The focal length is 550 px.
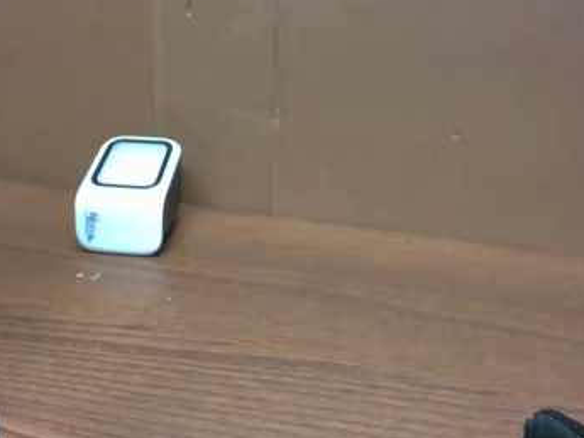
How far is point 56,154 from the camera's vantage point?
2.307 feet

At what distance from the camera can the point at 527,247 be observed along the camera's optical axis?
0.602 m

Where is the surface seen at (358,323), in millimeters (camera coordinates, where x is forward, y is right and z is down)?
(455, 54, 87)

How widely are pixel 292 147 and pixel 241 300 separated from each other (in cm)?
21.4

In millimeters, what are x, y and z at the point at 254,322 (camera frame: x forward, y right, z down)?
(449, -31, 85)

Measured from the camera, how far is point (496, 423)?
35.9 centimetres

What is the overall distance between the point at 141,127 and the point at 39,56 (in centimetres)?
15.3

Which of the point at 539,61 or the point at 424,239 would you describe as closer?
the point at 539,61

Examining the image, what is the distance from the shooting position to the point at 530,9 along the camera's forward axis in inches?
20.46

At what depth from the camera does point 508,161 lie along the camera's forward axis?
574 mm

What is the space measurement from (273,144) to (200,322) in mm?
254

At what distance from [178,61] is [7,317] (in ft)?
1.091

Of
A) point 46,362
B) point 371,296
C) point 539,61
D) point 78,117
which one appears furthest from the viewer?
point 78,117

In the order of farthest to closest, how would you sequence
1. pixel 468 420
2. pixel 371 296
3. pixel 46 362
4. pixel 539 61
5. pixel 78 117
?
pixel 78 117 → pixel 539 61 → pixel 371 296 → pixel 46 362 → pixel 468 420

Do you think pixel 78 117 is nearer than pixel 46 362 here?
No

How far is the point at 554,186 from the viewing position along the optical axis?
0.573 m

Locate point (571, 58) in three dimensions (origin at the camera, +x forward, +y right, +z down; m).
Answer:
(0.527, 0.259, -0.149)

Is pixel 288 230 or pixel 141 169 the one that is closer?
pixel 141 169

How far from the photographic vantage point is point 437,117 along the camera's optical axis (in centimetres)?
57.4

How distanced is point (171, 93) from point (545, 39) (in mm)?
390

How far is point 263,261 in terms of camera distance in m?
0.548

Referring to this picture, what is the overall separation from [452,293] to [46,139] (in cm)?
53.1

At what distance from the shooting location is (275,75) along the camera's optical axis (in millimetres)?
596
